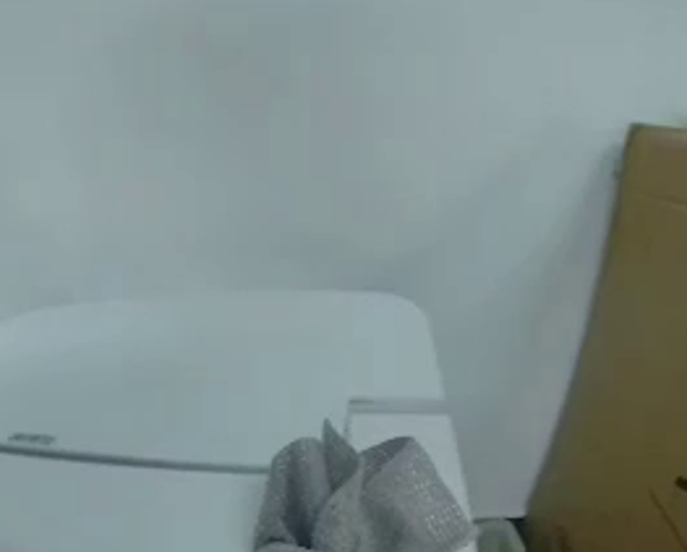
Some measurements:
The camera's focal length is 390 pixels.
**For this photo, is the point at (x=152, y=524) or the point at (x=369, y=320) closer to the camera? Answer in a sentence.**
The point at (x=152, y=524) is closer to the camera.

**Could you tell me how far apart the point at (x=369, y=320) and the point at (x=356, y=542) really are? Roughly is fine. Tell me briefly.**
~8 inches

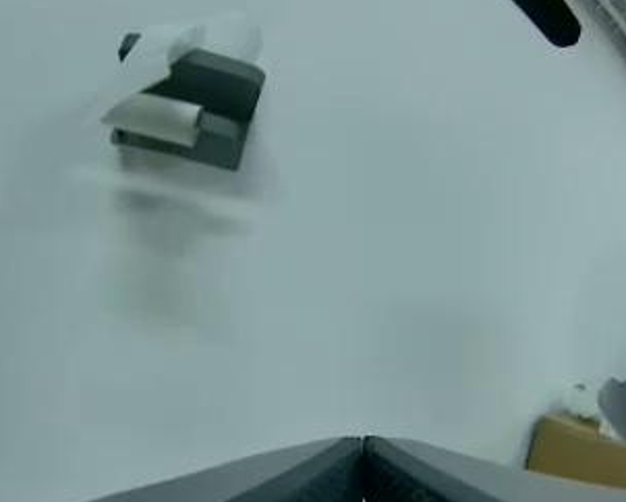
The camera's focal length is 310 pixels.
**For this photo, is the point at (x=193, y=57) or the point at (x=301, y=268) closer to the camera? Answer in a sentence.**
The point at (x=193, y=57) is closer to the camera.

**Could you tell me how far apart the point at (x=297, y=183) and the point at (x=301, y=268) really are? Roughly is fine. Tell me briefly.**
~5 inches

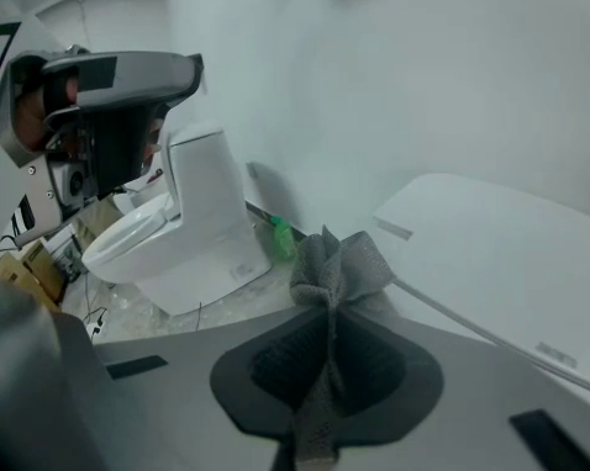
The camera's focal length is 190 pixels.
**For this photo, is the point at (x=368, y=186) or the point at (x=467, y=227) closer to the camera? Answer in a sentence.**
The point at (x=467, y=227) is closer to the camera.

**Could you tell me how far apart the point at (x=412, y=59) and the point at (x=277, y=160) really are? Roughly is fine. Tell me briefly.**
~24 inches

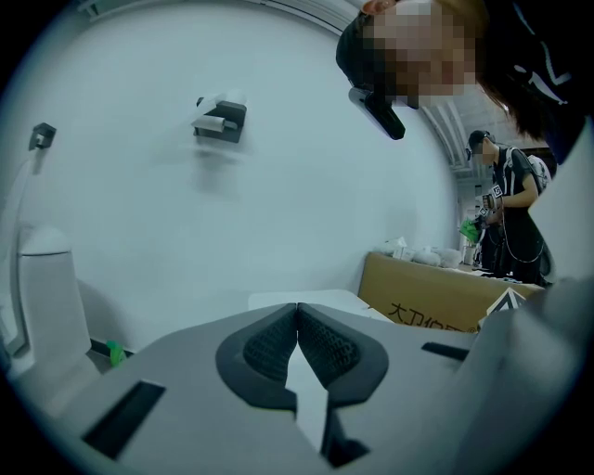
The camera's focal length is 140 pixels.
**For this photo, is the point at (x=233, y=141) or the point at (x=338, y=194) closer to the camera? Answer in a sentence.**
The point at (x=233, y=141) is closer to the camera.

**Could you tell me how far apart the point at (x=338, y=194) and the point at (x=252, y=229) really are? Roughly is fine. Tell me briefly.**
~16 inches

